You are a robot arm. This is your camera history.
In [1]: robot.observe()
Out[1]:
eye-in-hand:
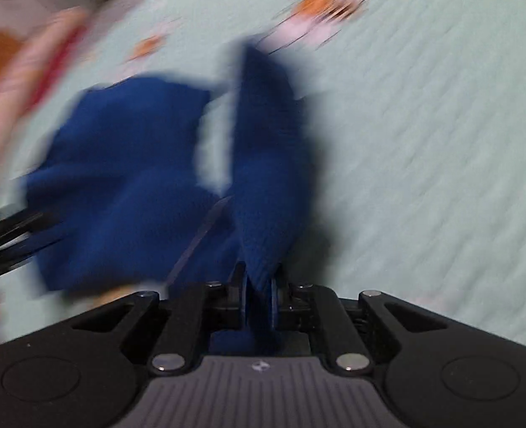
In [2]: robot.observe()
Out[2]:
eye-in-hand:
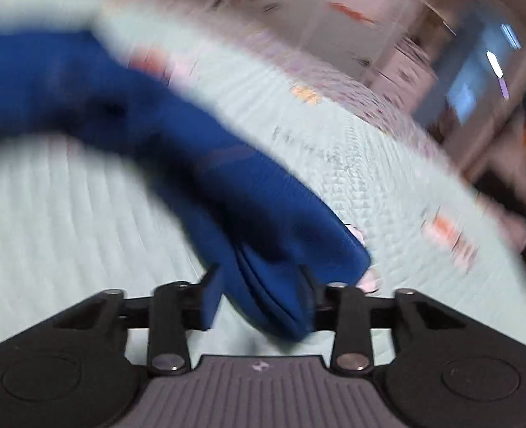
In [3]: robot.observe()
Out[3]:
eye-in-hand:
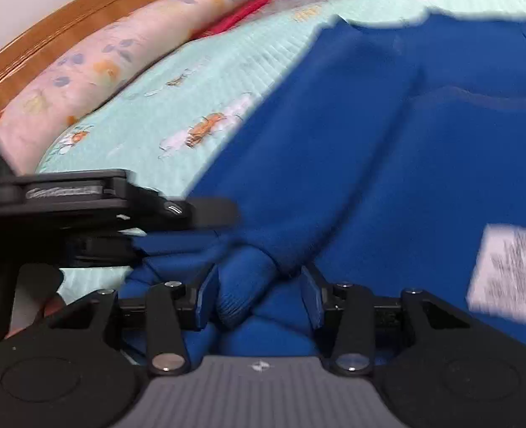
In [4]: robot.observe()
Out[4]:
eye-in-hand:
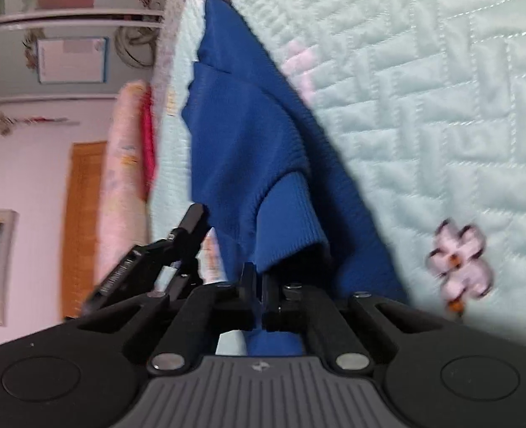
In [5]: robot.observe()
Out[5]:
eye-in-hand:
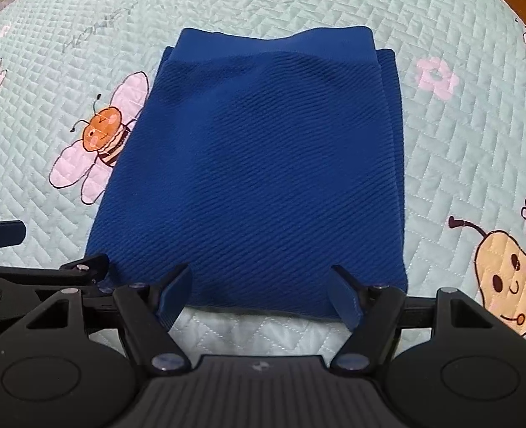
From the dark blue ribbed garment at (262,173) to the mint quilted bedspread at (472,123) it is 206 mm.
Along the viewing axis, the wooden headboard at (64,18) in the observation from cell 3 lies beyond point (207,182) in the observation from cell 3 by 703 mm.
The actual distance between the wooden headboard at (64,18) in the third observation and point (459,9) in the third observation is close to 1467 mm.
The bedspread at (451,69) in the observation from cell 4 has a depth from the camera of 97 mm.
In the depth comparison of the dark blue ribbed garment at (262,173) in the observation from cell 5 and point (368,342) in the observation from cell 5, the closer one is point (368,342) in the observation from cell 5.
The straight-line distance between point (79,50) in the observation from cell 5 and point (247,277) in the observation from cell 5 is 386 mm.
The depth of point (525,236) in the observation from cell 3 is 109 mm.
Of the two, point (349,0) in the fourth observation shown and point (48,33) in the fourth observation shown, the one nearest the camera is point (349,0) in the fourth observation shown.
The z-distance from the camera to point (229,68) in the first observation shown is 306 mm.
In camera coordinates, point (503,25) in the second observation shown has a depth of 1924 mm.
